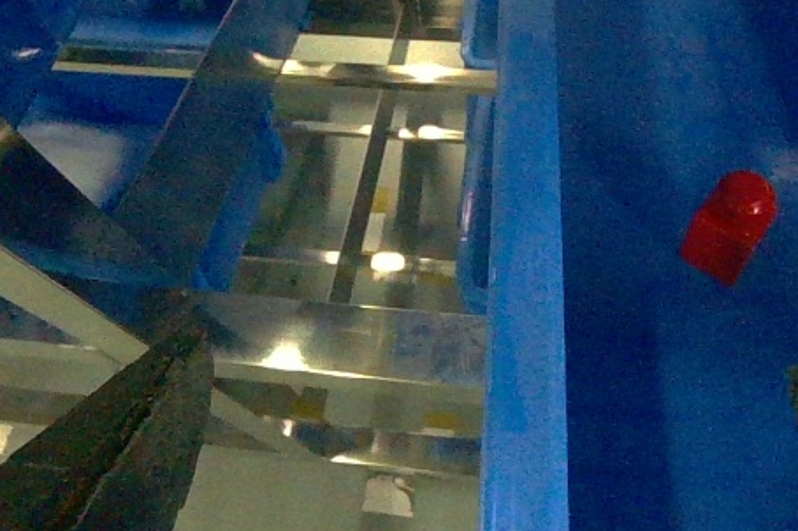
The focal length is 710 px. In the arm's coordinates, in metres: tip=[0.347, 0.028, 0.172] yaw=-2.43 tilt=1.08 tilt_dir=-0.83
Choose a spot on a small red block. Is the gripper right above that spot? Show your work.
Small red block: pixel (732, 225)
Spot straight below the gripper: (500, 444)
Offset right in the picture ≈ 0.114 m
Offset up in the picture ≈ 0.129 m
Picture right, in the arm's axes = (cos(yaw), sin(yaw)) = (cos(-2.43), sin(-2.43)) = (-0.757, -0.653)
Picture up, in the arm's axes = (-sin(yaw), cos(yaw)) = (0.653, -0.757)
Move = offset right × picture right + offset up × picture up = 0.114 × (-0.757, -0.653) + 0.129 × (0.653, -0.757) = (-0.002, -0.172) m
New position = tip + move = (0.347, 0.028) + (-0.002, -0.172) = (0.345, -0.144) m
Distance to move = √((-0.002)² + (-0.172)²) = 0.172 m
Lined up (within 0.02 m)? 0.172 ≥ 0.02, so no
